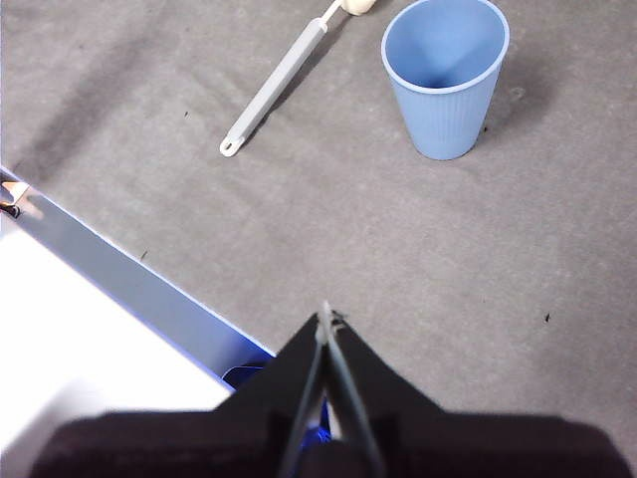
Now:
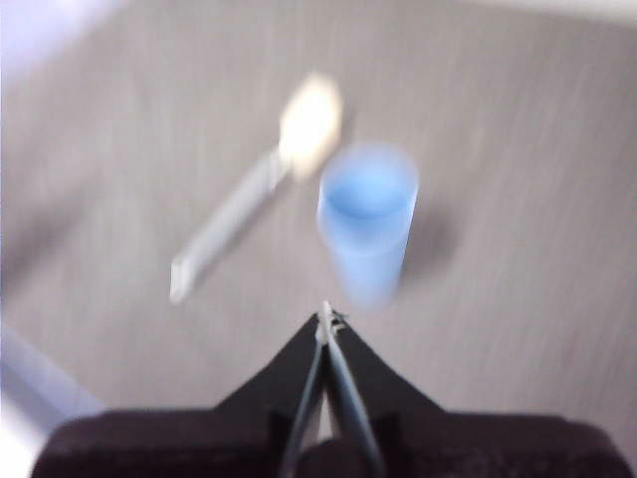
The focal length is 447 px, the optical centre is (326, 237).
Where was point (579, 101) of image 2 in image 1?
out of view
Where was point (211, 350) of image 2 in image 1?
[267, 211]
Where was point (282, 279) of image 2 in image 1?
[341, 133]
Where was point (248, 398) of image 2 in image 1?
on the gripper
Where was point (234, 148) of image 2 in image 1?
out of view
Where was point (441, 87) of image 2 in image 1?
out of view
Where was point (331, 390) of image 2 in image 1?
on the gripper
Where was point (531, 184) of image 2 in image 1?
out of view
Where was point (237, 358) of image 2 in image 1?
[295, 221]
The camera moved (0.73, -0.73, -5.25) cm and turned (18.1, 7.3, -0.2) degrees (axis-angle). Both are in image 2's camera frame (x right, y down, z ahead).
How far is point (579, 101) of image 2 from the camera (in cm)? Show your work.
In image 1: out of view, so can't triangulate
Depth ≈ 61.4 cm
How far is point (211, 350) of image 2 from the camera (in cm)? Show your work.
In image 1: (267, 211)
Lens distortion: small
Without the rotation = (267, 211) rotated by (-18.1, -7.3, 0.2) degrees = (204, 356)
Disparity in x = 204 - 211 = -7 px, too small to triangulate
Depth ≈ 44.3 cm
